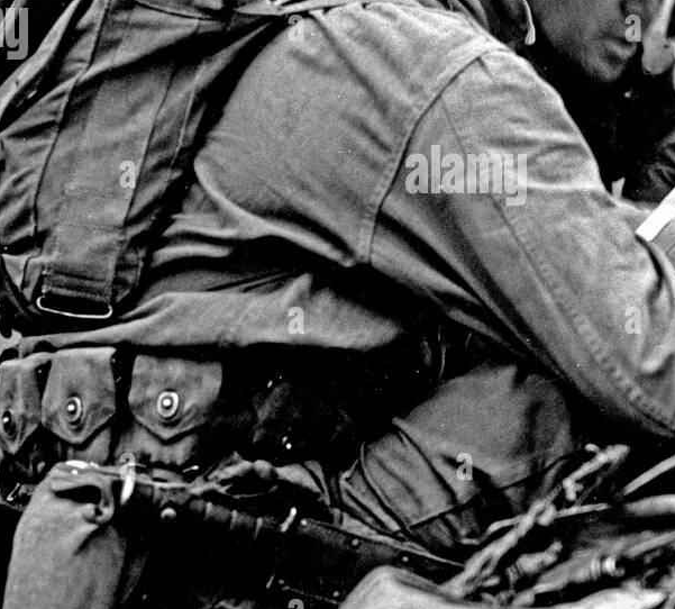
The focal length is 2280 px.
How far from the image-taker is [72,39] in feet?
10.6

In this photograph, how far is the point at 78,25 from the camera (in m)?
3.22

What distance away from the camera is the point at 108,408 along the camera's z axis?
3.21m

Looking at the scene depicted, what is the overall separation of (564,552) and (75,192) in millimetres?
862

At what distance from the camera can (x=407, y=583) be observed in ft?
10.7

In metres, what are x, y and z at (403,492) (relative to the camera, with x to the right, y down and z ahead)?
(0.10, 0.27, 3.28)

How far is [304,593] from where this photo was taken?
3.25 meters

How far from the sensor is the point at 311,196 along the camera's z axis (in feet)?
10.6

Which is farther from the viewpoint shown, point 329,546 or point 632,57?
point 632,57

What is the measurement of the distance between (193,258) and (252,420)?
0.80 ft

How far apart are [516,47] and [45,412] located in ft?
3.24

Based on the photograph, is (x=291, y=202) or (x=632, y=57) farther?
(x=632, y=57)

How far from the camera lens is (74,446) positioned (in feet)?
10.6

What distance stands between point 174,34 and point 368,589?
2.71ft

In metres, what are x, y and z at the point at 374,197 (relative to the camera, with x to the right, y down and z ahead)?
(0.05, -0.15, 3.18)

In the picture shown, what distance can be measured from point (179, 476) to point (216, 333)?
8.1 inches

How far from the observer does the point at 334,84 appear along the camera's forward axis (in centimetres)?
322

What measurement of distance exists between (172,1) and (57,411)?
23.5 inches

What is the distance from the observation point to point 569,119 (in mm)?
3270

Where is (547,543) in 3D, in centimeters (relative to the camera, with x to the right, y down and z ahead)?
(30, 34, 327)
